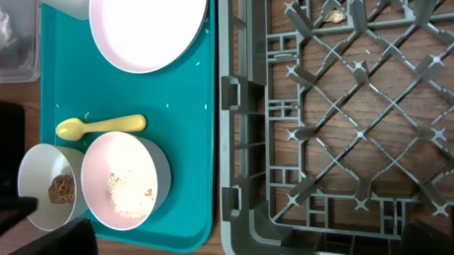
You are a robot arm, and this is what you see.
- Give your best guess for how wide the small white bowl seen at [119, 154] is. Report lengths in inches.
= 4.7
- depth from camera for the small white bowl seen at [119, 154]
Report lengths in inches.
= 16.2
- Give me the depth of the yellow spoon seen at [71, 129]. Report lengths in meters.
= 0.457
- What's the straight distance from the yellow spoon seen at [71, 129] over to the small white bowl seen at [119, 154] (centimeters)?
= 10.3
